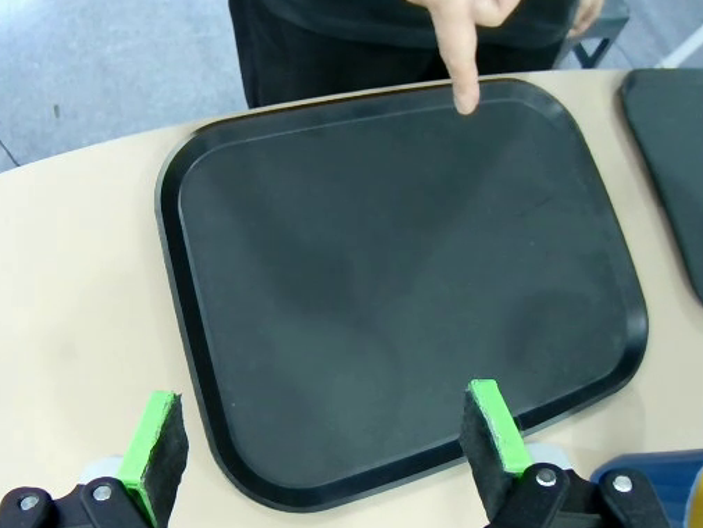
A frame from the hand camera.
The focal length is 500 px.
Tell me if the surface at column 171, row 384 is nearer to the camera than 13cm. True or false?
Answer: false
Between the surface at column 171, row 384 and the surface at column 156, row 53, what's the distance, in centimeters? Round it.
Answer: 131
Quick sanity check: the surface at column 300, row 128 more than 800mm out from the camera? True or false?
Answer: false
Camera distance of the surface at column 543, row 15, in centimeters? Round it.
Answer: 40
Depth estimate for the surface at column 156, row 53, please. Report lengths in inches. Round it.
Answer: 52
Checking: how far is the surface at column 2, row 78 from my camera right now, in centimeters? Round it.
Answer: 120
